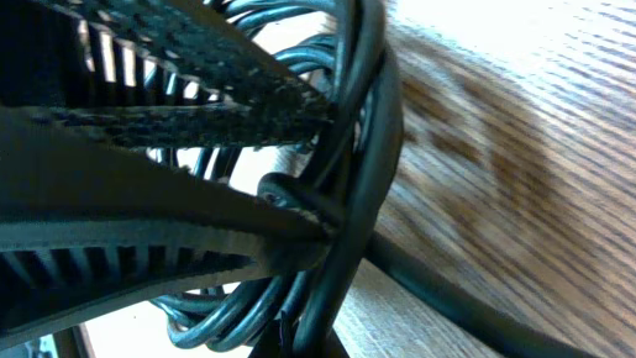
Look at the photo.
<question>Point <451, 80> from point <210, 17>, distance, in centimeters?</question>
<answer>7.9 cm</answer>
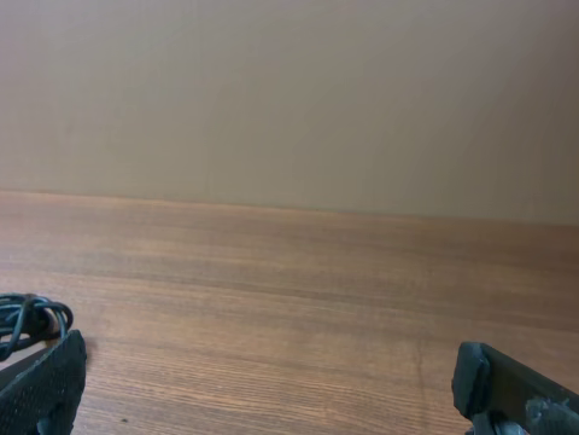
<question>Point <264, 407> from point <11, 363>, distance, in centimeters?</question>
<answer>22.6 cm</answer>
